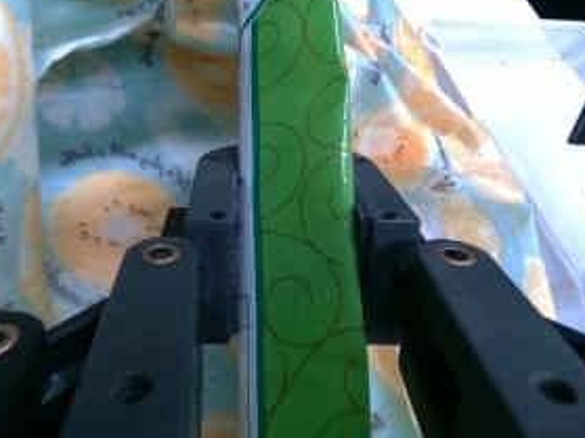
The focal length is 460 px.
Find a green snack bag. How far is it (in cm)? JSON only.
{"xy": [309, 369], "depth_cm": 7.7}
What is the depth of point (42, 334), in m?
0.062
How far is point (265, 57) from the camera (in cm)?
9.4
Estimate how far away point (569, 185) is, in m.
0.349
